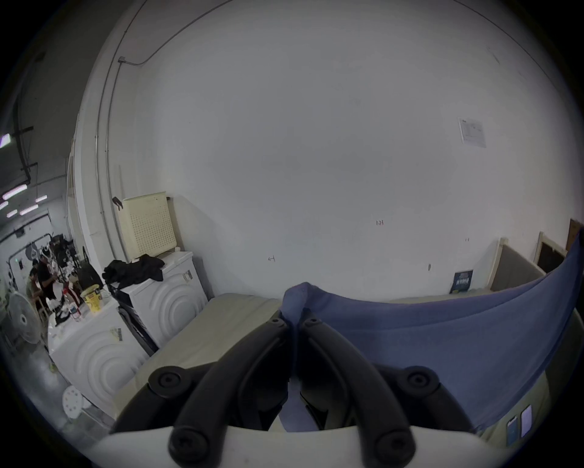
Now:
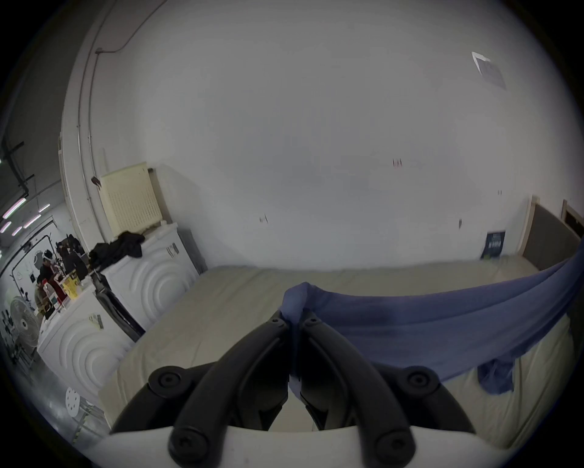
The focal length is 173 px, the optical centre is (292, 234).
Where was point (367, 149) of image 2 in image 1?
[359, 213]
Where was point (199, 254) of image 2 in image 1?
[207, 280]
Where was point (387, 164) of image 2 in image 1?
[372, 225]
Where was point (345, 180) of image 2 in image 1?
[340, 236]
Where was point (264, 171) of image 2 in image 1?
[277, 222]
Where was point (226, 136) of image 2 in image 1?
[247, 187]
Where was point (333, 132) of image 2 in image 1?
[334, 199]
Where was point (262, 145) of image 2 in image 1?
[277, 201]
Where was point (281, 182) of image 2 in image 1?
[290, 232]
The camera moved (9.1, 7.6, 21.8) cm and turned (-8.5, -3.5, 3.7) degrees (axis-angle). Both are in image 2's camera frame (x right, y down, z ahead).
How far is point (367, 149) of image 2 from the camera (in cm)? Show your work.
In image 1: (359, 213)
Lens distortion: too large to triangulate
Depth ~ 57.8 cm
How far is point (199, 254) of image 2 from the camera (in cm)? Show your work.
In image 1: (207, 280)
Lens distortion: too large to triangulate
Depth ~ 119.8 cm
